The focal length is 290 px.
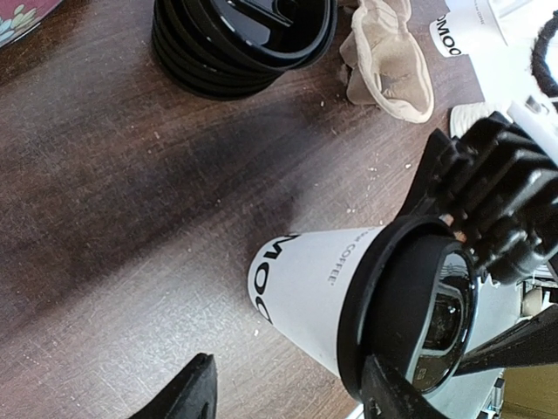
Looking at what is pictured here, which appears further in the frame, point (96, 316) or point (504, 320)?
point (504, 320)

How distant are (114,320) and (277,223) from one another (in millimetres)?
123

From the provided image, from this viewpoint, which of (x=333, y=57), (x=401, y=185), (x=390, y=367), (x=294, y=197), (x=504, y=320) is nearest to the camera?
(x=390, y=367)

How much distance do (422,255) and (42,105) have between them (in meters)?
0.201

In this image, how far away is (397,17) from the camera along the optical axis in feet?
0.771

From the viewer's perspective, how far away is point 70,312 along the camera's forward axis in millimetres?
127

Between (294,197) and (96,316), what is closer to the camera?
(96,316)

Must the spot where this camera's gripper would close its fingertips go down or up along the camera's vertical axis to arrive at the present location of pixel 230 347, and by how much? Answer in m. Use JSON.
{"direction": "down", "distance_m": 0.034}

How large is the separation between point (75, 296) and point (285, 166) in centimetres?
16.0

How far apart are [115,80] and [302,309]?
0.532 ft

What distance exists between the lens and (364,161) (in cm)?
25.1

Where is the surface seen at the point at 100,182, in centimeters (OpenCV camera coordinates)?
(-10.2, -2.0, 13.9)

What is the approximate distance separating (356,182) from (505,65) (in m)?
0.520

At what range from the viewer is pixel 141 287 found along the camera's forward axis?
0.152 m

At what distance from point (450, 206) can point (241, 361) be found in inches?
6.96

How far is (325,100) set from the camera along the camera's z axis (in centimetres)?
22.7

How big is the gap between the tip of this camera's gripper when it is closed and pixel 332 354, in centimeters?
1.8

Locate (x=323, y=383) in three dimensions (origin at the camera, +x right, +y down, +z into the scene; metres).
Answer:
(0.032, 0.143, 0.227)

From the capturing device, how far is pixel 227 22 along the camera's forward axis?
0.295 feet

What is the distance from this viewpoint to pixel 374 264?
3.82 inches

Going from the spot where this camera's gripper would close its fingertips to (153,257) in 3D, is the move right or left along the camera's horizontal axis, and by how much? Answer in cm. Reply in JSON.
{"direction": "left", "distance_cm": 7.8}

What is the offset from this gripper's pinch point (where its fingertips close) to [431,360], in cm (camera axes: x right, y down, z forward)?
(5.9, 0.6, 1.0)

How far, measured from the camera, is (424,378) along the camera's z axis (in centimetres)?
10.1

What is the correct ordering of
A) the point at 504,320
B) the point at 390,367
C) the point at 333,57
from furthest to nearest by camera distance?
the point at 504,320, the point at 333,57, the point at 390,367

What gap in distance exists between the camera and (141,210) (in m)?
0.152

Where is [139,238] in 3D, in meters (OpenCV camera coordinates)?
(-0.083, 0.011, 0.152)

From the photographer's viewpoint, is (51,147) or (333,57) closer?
(51,147)
